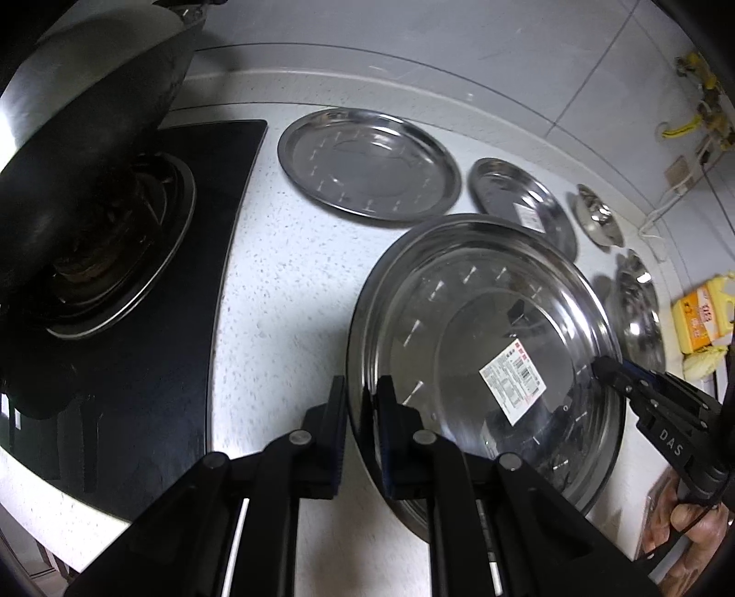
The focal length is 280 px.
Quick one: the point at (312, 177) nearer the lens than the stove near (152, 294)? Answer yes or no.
no
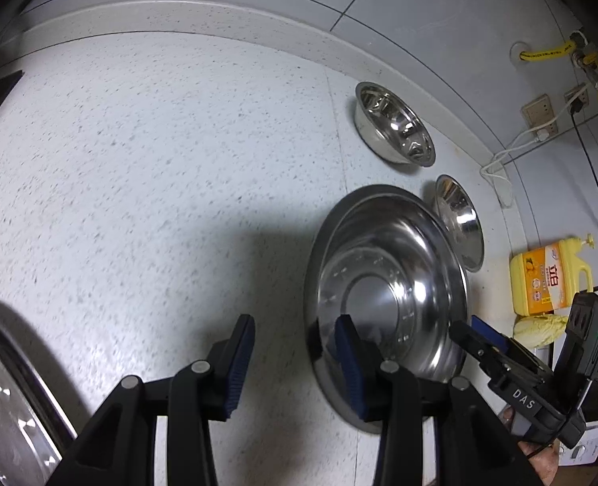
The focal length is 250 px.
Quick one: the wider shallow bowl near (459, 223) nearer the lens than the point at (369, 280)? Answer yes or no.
no
